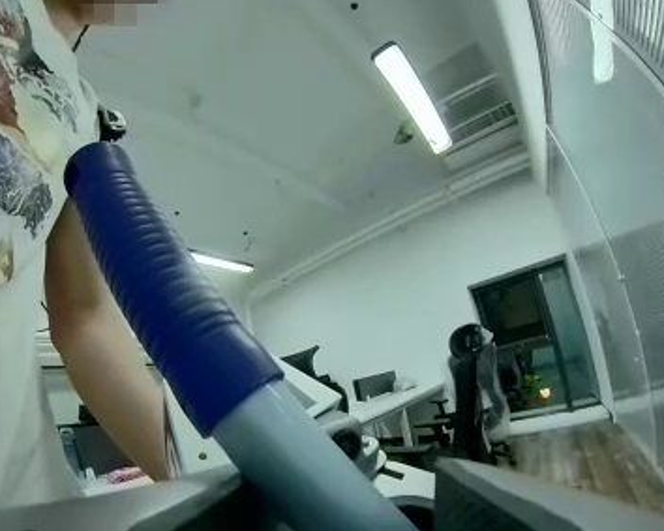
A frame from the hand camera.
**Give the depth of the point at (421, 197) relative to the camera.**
Around 3659 mm.

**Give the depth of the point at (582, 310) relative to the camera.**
Around 2636 mm.

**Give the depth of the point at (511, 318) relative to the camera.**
Around 3169 mm.

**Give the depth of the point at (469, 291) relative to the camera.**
Around 3358 mm.

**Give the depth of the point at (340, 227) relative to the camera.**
Around 4525 mm.

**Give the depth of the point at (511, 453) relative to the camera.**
Around 2029 mm.

